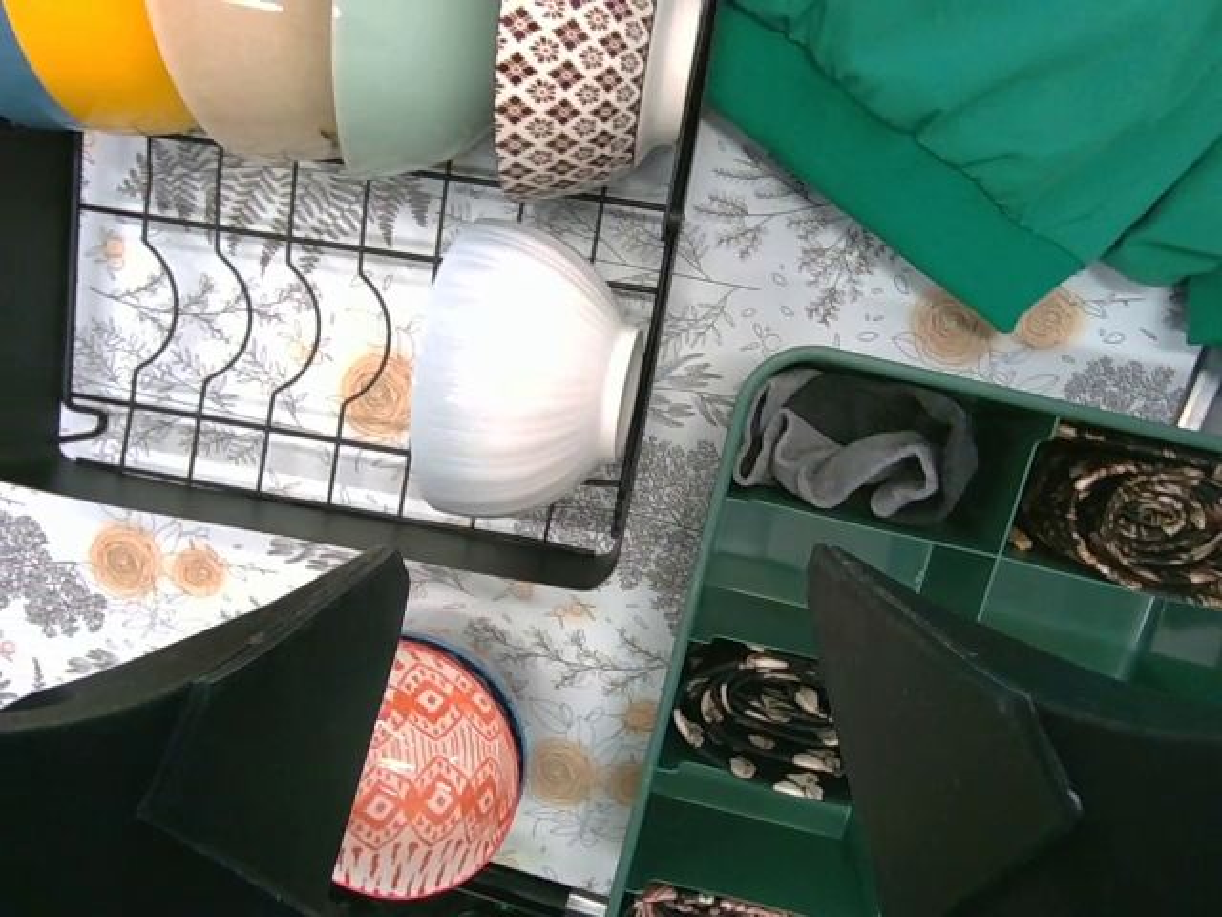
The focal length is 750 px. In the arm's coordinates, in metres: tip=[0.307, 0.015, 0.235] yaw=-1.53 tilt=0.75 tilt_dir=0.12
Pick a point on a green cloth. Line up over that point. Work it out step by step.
Green cloth: pixel (1016, 144)
Spot straight below the gripper: (643, 449)
Offset right in the image ≈ 0.146 m
Offset up in the image ≈ 0.126 m
Image right, in the arm's axes = (cos(yaw), sin(yaw)) = (cos(-1.53), sin(-1.53)) = (0.041, -0.999)
Image up, in the arm's axes = (-sin(yaw), cos(yaw)) = (0.999, 0.041)
Move = offset right × image right + offset up × image up = 0.146 × (0.041, -0.999) + 0.126 × (0.999, 0.041) = (0.132, -0.141) m
New position = tip + move = (0.307, 0.015) + (0.132, -0.141) = (0.439, -0.126) m
Distance to move = √(0.132² + (-0.141)²) = 0.193 m
Lined up before moving (within 0.02 m)? 0.193 ≥ 0.02, so no
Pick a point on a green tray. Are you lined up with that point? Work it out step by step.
Green tray: pixel (715, 831)
Spot straight below the gripper: (643, 449)
Offset right in the image ≈ 0.038 m
Offset up in the image ≈ -0.191 m
Image right, in the arm's axes = (cos(yaw), sin(yaw)) = (cos(-1.53), sin(-1.53)) = (0.041, -0.999)
Image up, in the arm's axes = (-sin(yaw), cos(yaw)) = (0.999, 0.041)
Move = offset right × image right + offset up × image up = 0.038 × (0.041, -0.999) + (-0.191) × (0.999, 0.041) = (-0.189, -0.046) m
New position = tip + move = (0.307, 0.015) + (-0.189, -0.046) = (0.118, -0.031) m
Distance to move = √((-0.189)² + (-0.046)²) = 0.195 m
Lined up (within 0.02 m)? 0.195 ≥ 0.02, so no
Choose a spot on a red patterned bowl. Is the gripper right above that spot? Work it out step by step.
Red patterned bowl: pixel (440, 791)
Spot straight below the gripper: (643, 449)
Offset right in the image ≈ -0.082 m
Offset up in the image ≈ -0.138 m
Image right, in the arm's axes = (cos(yaw), sin(yaw)) = (cos(-1.53), sin(-1.53)) = (0.041, -0.999)
Image up, in the arm's axes = (-sin(yaw), cos(yaw)) = (0.999, 0.041)
Move = offset right × image right + offset up × image up = -0.082 × (0.041, -0.999) + (-0.138) × (0.999, 0.041) = (-0.141, 0.076) m
New position = tip + move = (0.307, 0.015) + (-0.141, 0.076) = (0.166, 0.091) m
Distance to move = √((-0.141)² + 0.076²) = 0.160 m
Lined up (within 0.02 m)? 0.160 ≥ 0.02, so no
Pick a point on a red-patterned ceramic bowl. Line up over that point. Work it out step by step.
Red-patterned ceramic bowl: pixel (592, 75)
Spot straight below the gripper: (643, 449)
Offset right in the image ≈ -0.015 m
Offset up in the image ≈ 0.135 m
Image right, in the arm's axes = (cos(yaw), sin(yaw)) = (cos(-1.53), sin(-1.53)) = (0.041, -0.999)
Image up, in the arm's axes = (-sin(yaw), cos(yaw)) = (0.999, 0.041)
Move = offset right × image right + offset up × image up = -0.015 × (0.041, -0.999) + 0.135 × (0.999, 0.041) = (0.134, 0.021) m
New position = tip + move = (0.307, 0.015) + (0.134, 0.021) = (0.441, 0.036) m
Distance to move = √(0.134² + 0.021²) = 0.136 m
Lined up before moving (within 0.02 m)? 0.136 ≥ 0.02, so no
